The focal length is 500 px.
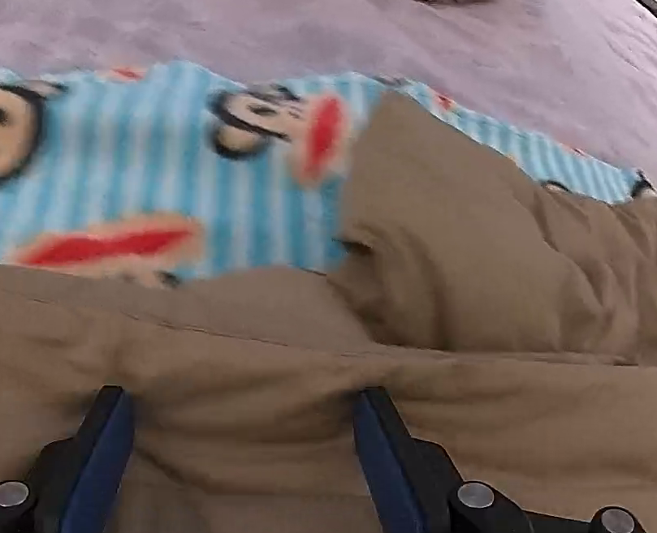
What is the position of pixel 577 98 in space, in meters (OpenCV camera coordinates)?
(0.218, -0.140, 0.376)

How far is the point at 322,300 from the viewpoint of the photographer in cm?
14.4

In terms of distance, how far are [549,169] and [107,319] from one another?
0.275 m

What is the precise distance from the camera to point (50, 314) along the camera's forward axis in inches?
4.37

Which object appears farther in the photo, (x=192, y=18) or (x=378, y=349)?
(x=192, y=18)

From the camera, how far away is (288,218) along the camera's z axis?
20.1 centimetres

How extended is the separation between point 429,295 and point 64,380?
0.328 feet

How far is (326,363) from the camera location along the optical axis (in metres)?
0.115

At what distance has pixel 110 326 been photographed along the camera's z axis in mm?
113

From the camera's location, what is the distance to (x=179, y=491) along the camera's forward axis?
111 millimetres

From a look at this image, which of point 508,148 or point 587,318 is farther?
point 508,148

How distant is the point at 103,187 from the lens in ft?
0.614

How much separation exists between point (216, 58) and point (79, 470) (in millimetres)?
244

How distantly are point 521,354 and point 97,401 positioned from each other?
114 millimetres

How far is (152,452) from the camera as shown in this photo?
0.111 meters

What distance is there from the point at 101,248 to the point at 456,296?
12.6 cm

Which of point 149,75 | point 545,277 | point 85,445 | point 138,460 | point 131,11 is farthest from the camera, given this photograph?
point 131,11

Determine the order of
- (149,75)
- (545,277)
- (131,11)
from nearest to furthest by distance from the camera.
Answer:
(545,277), (149,75), (131,11)

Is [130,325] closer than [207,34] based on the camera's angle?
Yes

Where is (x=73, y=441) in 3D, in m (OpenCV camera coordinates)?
(-0.048, 0.034, 0.083)

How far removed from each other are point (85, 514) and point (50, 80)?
0.208 m

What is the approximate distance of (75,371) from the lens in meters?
0.107

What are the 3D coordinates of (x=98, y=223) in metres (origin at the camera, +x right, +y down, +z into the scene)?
(-0.088, -0.017, 0.179)
